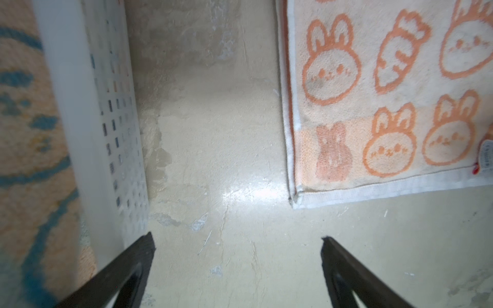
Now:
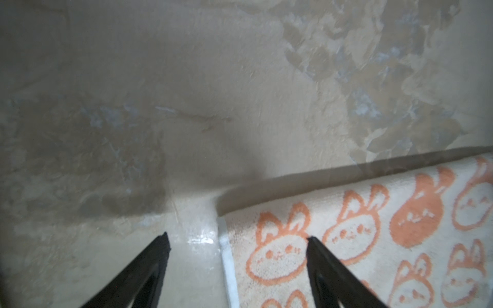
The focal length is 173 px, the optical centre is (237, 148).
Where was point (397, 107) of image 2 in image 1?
out of view
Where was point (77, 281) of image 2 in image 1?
[176, 101]
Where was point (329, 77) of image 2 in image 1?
out of view
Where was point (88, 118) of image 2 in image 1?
out of view
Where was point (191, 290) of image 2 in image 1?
[250, 123]
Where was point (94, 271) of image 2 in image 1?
[186, 94]
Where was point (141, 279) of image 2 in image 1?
on the gripper
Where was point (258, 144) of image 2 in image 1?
out of view
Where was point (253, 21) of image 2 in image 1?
out of view
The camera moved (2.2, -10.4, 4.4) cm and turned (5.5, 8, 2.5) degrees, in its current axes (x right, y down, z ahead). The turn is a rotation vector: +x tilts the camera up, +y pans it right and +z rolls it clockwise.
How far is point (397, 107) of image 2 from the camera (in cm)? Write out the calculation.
In image 1: out of view, so can't triangulate
Depth by eye ≈ 12.5 cm
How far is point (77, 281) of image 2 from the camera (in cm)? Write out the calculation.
In image 1: (176, 101)
Lens distortion: small, but non-square pixels can throw off triangulation
Depth by eye ≈ 11.1 cm
